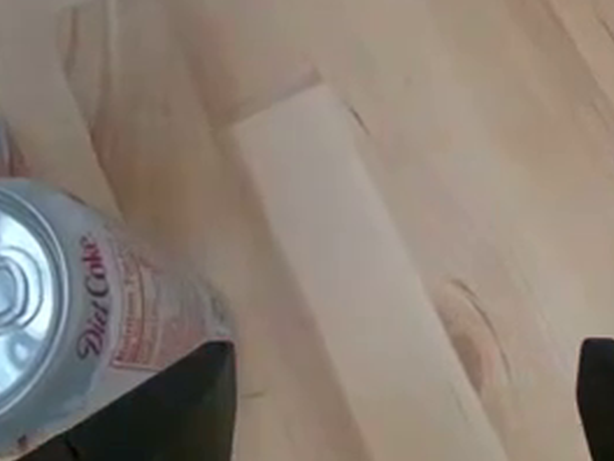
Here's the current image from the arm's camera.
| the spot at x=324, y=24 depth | 12 inches |
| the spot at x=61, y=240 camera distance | 7 inches |
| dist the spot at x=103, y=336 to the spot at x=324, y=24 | 7 inches |
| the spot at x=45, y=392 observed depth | 6 inches |
